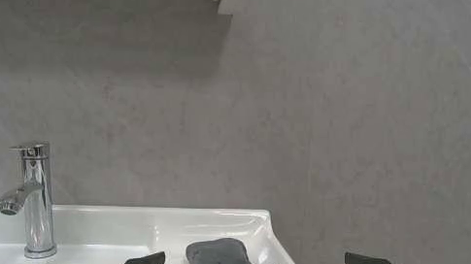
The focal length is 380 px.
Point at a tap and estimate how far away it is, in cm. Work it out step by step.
Pixel: (31, 196)
Edges: (21, 144), (28, 258)
Span in the image = sqrt((28 - 21)**2 + (258 - 144)**2) = 114 px
Physical span ~ 19.0 cm
Distance from the camera = focal length * physical span / span in the image = 380 * 19.0 / 114 = 63.3 cm
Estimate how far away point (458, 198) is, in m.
0.807
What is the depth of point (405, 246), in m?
0.808
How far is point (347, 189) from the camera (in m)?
0.771
